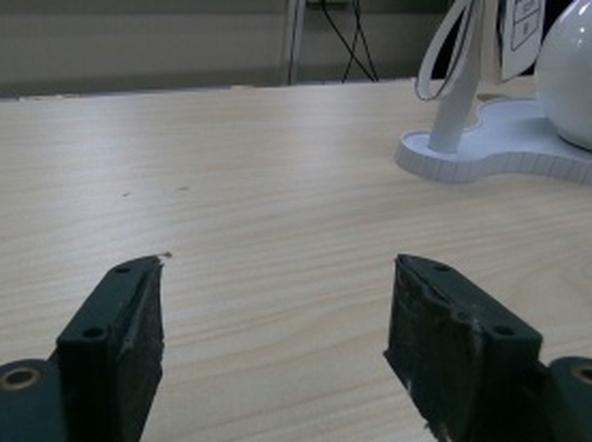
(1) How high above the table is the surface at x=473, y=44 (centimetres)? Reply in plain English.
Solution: Measured up from the table, the surface at x=473, y=44 is at 8.0 centimeters.
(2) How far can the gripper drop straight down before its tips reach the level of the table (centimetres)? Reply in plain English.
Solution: To bring its tips level with the table, the hand must descend 5.3 centimeters.
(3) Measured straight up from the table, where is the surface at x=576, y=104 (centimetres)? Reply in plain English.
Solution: Relative to the table, the height of the surface at x=576, y=104 is 4.9 centimeters.
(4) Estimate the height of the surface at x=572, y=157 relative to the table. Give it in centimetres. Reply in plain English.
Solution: Relative to the table, the height of the surface at x=572, y=157 is 1.7 centimeters.
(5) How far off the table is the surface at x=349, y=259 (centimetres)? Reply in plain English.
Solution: The surface at x=349, y=259 is 0.0 centimeters above the table.
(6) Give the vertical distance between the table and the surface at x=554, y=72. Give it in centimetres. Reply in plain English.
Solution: Measured up from the table, the surface at x=554, y=72 is at 6.3 centimeters.
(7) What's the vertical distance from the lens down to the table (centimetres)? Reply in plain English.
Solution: The camera is 12.1 centimeters above the table.
